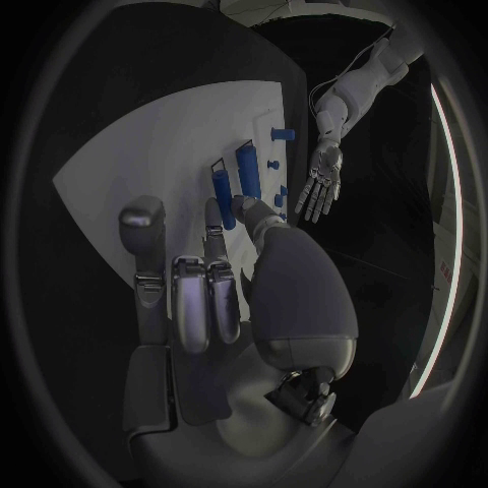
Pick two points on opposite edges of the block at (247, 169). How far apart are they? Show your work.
Actual span ~ 2.5 cm
Edges: (237, 171), (258, 169)
Apparent span = sqrt((258 - 237)**2 + (171 - 169)**2) = 21 px
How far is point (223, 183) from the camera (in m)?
0.12
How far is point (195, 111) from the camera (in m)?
0.11
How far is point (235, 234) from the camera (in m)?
0.21
